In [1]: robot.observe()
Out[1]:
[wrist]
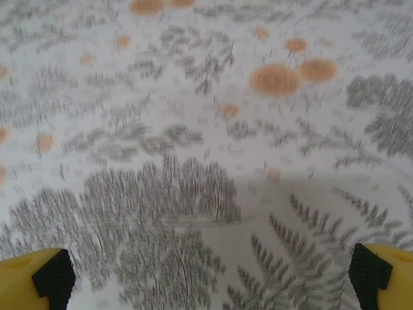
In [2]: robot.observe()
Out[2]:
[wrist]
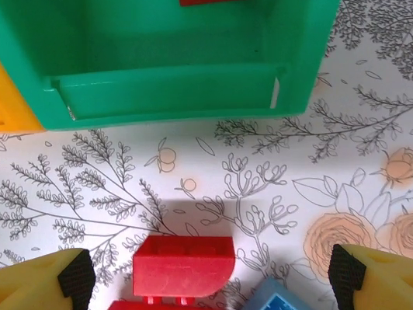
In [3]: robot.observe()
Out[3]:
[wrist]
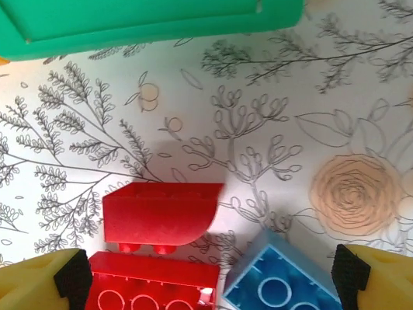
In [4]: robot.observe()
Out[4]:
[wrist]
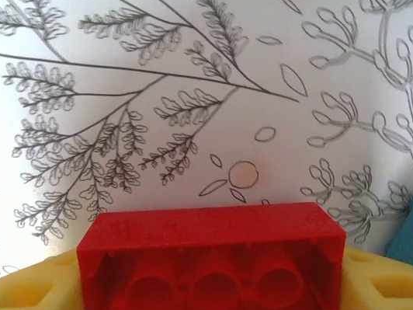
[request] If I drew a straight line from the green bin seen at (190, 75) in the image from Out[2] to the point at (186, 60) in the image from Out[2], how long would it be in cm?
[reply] 4.3 cm
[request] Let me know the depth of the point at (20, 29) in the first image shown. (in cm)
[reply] 32.1 cm
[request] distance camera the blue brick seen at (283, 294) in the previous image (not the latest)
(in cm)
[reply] 12.8 cm
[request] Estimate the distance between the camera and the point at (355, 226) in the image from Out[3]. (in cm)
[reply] 13.9 cm
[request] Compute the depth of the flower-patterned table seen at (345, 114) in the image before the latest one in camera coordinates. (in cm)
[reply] 13.5 cm
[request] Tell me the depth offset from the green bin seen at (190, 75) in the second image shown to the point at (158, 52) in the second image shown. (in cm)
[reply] 3.9 cm
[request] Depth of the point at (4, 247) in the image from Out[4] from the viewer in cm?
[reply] 9.3 cm
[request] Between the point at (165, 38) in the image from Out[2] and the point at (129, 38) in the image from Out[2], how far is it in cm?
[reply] 2.0 cm
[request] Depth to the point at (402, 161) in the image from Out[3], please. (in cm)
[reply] 13.3 cm
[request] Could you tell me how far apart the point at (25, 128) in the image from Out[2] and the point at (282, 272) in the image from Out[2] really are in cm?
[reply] 15.1 cm
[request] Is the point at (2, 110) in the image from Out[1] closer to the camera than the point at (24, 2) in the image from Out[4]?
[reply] no
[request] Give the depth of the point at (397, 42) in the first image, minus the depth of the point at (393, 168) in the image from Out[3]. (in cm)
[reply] 14.7 cm
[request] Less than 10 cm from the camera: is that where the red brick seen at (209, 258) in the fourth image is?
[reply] yes
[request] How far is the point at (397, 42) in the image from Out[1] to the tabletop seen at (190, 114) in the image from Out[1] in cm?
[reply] 21.2 cm
